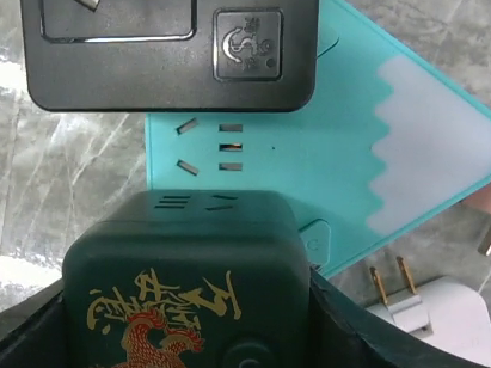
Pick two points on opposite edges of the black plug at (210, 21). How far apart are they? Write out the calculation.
True span ~ 6.0 cm
Endpoints: (23, 21), (317, 21)
Span in pixels = 317 - 23 = 294 px
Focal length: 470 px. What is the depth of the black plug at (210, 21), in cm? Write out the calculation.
Distance = focal length * true span / span in pixels = 470 * 6.0 / 294 = 9.6 cm
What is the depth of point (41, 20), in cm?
9.5
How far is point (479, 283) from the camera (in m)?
0.212
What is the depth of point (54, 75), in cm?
9.7
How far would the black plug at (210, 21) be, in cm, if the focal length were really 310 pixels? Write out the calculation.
Distance = focal length * true span / span in pixels = 310 * 6.0 / 294 = 6.3 cm
